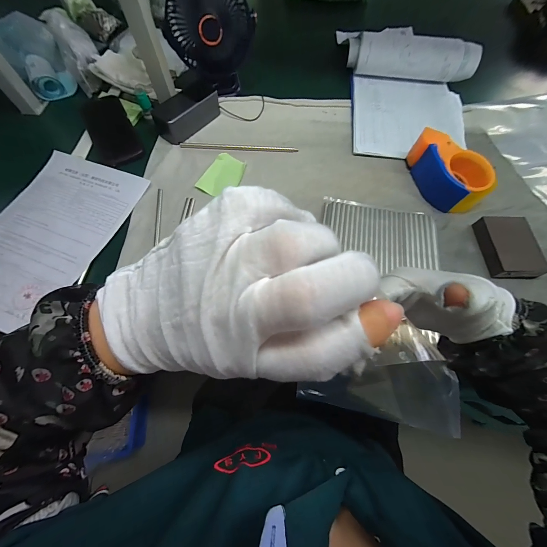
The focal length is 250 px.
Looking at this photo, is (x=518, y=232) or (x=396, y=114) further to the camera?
(x=396, y=114)

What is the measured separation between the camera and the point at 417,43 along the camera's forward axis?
547 millimetres

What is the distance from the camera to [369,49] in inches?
21.50

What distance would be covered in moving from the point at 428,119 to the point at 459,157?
0.16 meters

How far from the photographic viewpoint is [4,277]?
1.198ft

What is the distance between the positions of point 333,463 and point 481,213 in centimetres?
46.0

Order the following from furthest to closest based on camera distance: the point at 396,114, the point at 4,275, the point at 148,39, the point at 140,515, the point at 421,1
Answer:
the point at 421,1, the point at 396,114, the point at 148,39, the point at 4,275, the point at 140,515

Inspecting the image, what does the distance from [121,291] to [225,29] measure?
608 mm

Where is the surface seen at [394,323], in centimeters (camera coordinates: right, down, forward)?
(4.7, 1.9, 9.8)

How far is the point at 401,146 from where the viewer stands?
1.604ft

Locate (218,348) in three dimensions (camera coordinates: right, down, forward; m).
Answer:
(-0.022, 0.030, 0.099)

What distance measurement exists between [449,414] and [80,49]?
0.92 meters

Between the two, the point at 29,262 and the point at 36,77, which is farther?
the point at 36,77

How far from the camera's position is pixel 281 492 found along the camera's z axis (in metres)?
0.20

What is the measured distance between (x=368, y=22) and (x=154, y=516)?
2.05m

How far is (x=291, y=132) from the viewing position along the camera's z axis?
20.43 inches

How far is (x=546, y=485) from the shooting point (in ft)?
0.72

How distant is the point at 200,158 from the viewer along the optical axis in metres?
0.48

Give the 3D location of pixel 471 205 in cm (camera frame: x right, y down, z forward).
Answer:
(33.6, -11.6, 42.6)

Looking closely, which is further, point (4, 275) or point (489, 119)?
point (489, 119)

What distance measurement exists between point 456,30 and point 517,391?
5.663ft

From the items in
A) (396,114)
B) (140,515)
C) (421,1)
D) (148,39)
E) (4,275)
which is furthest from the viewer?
(421,1)

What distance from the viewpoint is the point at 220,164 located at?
464 millimetres
